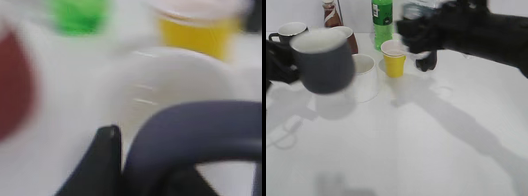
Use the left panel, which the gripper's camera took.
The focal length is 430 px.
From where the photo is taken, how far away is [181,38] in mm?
310

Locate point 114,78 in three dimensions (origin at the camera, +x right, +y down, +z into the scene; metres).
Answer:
(-0.010, -0.012, 0.254)

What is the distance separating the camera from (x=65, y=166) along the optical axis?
1.017ft

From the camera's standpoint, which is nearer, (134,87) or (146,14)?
(134,87)

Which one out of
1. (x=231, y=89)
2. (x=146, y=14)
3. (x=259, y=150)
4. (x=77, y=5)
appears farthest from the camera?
(x=146, y=14)

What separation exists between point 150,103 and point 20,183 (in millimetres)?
106

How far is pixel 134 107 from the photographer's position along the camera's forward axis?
10.32 inches

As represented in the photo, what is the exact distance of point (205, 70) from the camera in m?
0.259

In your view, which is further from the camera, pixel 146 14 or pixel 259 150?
pixel 146 14

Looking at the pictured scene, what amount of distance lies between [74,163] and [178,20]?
12.3cm

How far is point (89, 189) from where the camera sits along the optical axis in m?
0.088

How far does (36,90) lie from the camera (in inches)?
12.86

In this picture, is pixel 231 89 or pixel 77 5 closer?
pixel 231 89

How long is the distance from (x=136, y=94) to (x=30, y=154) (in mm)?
104

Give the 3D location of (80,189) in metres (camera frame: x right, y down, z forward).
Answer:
(-0.010, 0.018, 0.088)

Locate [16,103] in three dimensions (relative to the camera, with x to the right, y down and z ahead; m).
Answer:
(-0.080, 0.004, 0.306)

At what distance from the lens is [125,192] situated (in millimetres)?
98

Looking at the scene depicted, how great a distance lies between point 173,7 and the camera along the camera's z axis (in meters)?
0.310

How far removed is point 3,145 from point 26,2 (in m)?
0.203

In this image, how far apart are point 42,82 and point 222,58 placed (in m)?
0.153

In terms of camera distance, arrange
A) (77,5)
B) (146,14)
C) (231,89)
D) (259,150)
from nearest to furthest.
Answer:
(259,150) → (231,89) → (77,5) → (146,14)

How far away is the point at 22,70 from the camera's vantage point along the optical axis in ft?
0.982

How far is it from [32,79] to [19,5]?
184 millimetres
